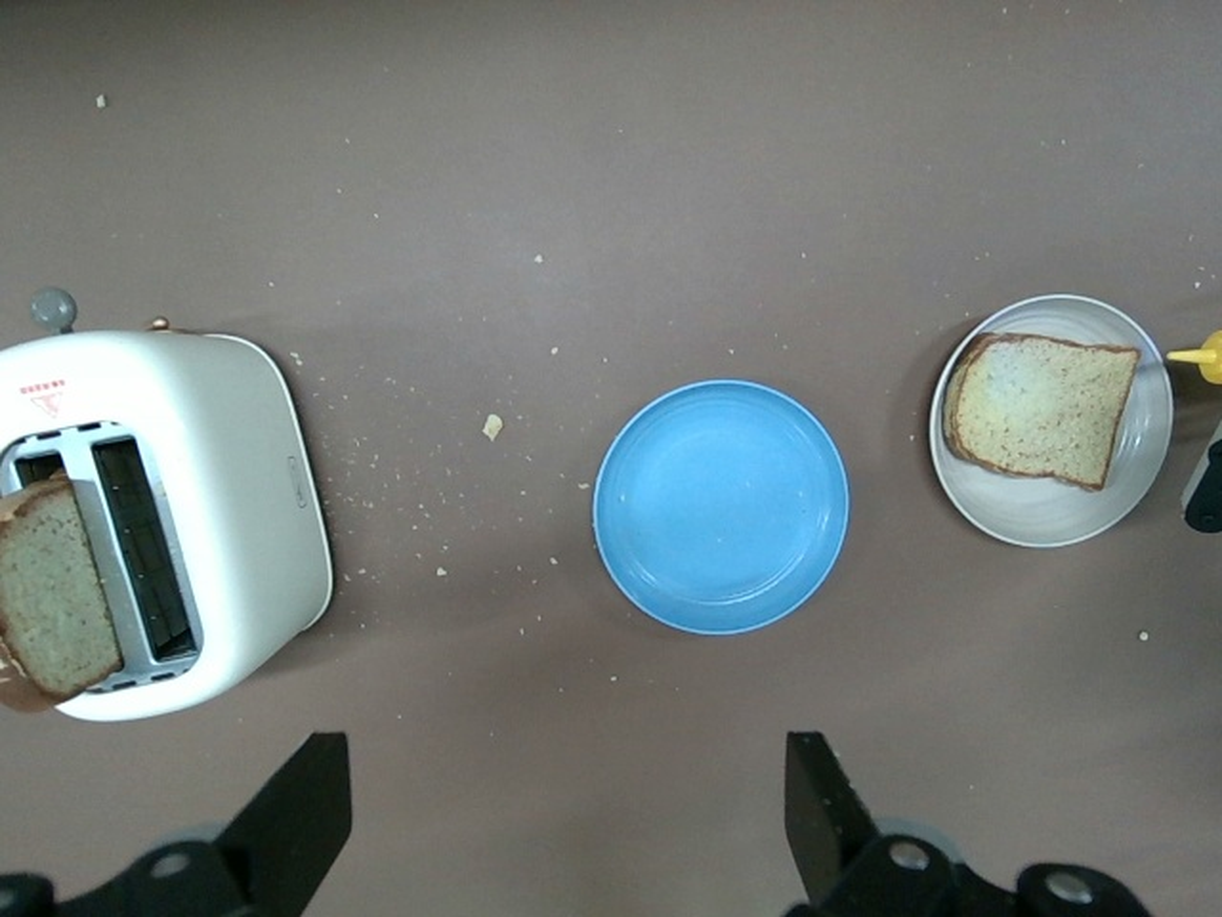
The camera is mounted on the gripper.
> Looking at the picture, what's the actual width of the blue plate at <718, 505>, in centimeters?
20.1
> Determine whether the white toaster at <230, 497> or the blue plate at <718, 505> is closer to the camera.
white toaster
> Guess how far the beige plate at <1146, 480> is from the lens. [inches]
23.3
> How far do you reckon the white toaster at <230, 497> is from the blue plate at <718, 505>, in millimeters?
347
